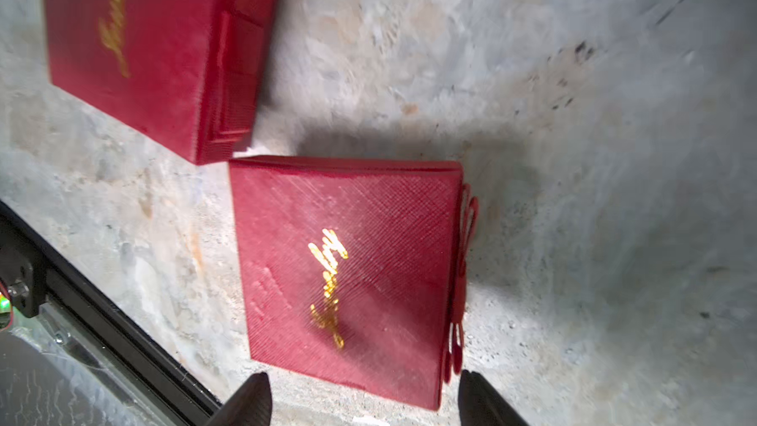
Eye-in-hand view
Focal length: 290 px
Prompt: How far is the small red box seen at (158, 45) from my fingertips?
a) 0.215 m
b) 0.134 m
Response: b) 0.134 m

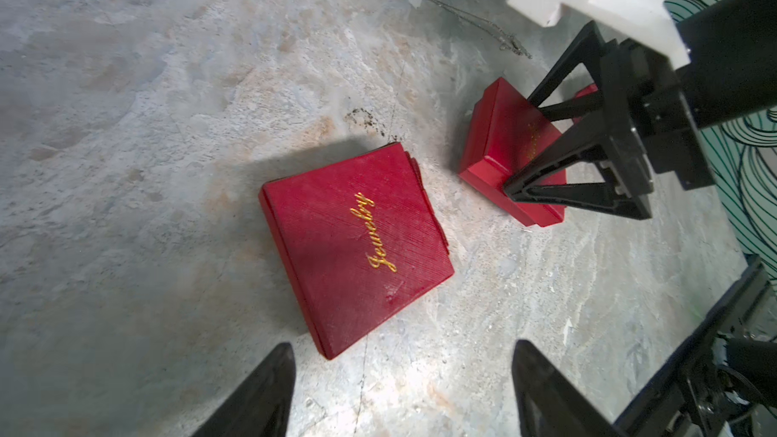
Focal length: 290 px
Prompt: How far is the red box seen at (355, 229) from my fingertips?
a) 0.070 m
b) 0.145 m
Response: a) 0.070 m

